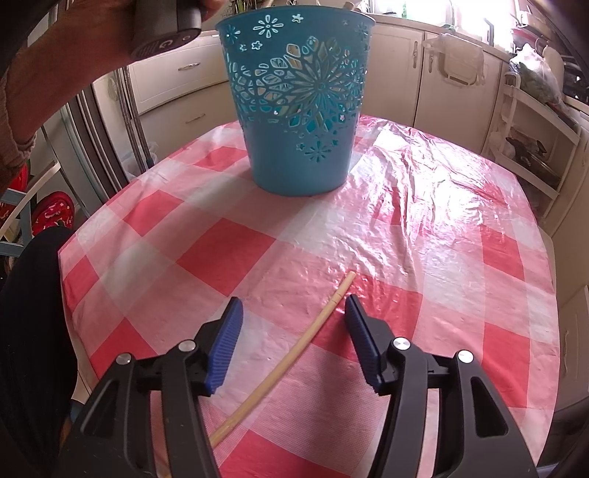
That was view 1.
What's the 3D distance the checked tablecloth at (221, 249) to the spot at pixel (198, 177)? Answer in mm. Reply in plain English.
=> The distance from the checked tablecloth at (221, 249) to the spot at pixel (198, 177) is 122 millimeters.
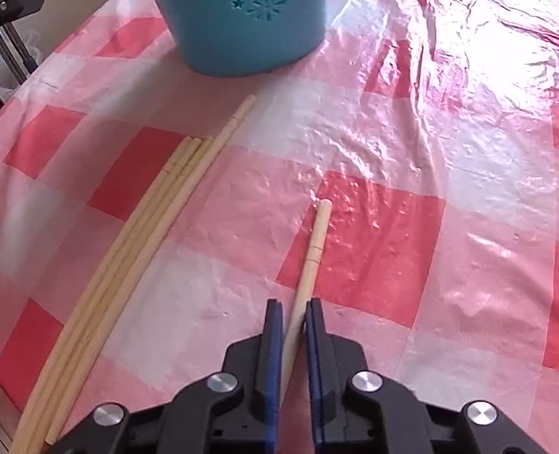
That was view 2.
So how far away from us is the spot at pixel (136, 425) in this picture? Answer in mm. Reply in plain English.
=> The spot at pixel (136, 425) lies at roughly 69 millimeters from the camera.
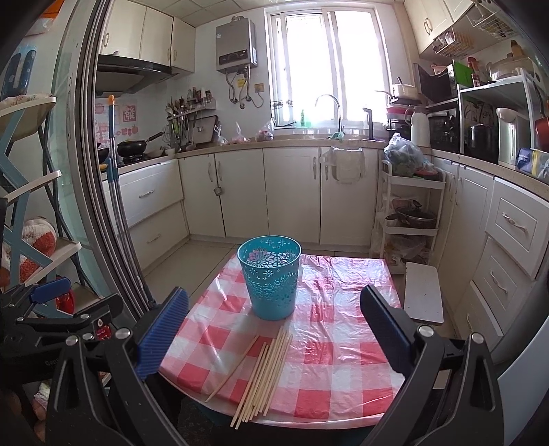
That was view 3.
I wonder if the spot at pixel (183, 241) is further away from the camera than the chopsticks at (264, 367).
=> yes
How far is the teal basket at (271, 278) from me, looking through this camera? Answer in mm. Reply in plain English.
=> The depth of the teal basket at (271, 278) is 385 millimeters.
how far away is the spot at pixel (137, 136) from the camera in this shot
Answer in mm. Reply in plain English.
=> In this image, the depth of the spot at pixel (137, 136) is roughly 1576 millimeters.
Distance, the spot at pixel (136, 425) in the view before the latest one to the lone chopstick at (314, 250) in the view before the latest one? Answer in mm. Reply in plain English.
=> From the spot at pixel (136, 425) in the view before the latest one to the lone chopstick at (314, 250) in the view before the latest one it is 94 millimeters.
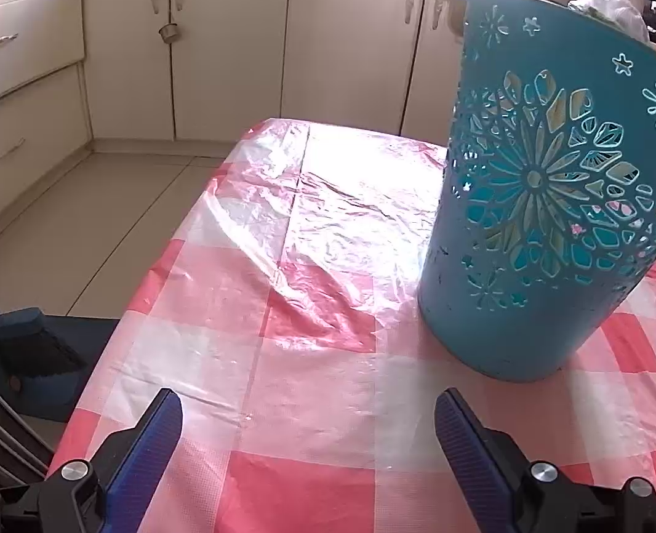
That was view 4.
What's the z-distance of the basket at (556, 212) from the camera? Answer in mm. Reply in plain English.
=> In camera coordinates, the basket at (556, 212) has a depth of 112 millimeters.
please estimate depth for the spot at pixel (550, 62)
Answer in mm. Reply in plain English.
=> The range from the camera to the spot at pixel (550, 62) is 88 millimeters.
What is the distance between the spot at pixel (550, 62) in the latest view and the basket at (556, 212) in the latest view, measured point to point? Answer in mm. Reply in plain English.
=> A straight line from the spot at pixel (550, 62) in the latest view to the basket at (556, 212) in the latest view would be 50 millimeters long.
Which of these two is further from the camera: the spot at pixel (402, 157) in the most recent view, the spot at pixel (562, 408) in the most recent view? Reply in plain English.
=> Given the spot at pixel (402, 157) in the most recent view and the spot at pixel (562, 408) in the most recent view, the farther one from the lens is the spot at pixel (402, 157) in the most recent view.
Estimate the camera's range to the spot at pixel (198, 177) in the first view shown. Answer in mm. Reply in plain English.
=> Looking through the camera, the spot at pixel (198, 177) in the first view shown is about 234 millimeters away.
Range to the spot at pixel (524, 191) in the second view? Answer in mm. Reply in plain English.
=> The distance from the camera to the spot at pixel (524, 191) in the second view is 141 millimeters.
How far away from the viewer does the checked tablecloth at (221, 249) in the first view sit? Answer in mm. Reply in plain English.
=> The checked tablecloth at (221, 249) in the first view sits 161 millimeters from the camera.
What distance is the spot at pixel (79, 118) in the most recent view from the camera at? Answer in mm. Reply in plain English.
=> Relative to the camera, the spot at pixel (79, 118) in the most recent view sits at a depth of 1077 millimeters.
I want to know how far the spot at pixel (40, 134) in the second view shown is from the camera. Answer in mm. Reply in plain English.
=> Relative to the camera, the spot at pixel (40, 134) in the second view shown sits at a depth of 212 millimeters.
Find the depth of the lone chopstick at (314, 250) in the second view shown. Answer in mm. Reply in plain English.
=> From where the picture was taken, the lone chopstick at (314, 250) in the second view shown is about 143 millimeters away.
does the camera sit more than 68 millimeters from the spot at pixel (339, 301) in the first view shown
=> yes
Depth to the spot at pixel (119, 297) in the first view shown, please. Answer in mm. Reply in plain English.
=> The distance between the lens and the spot at pixel (119, 297) in the first view shown is 130 millimeters.
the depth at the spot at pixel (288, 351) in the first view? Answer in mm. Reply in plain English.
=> Measured from the camera, the spot at pixel (288, 351) in the first view is 111 millimeters away.
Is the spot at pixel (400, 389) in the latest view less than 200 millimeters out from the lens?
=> yes
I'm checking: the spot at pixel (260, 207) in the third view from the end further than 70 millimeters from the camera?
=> yes
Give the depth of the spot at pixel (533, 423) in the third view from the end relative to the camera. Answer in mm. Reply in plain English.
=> The spot at pixel (533, 423) in the third view from the end sits 94 millimeters from the camera.
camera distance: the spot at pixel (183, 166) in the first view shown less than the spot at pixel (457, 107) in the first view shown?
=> yes
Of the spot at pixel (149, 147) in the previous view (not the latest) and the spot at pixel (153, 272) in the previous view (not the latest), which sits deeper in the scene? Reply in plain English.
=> Looking at the spot at pixel (149, 147) in the previous view (not the latest) and the spot at pixel (153, 272) in the previous view (not the latest), the one further back is the spot at pixel (149, 147) in the previous view (not the latest).
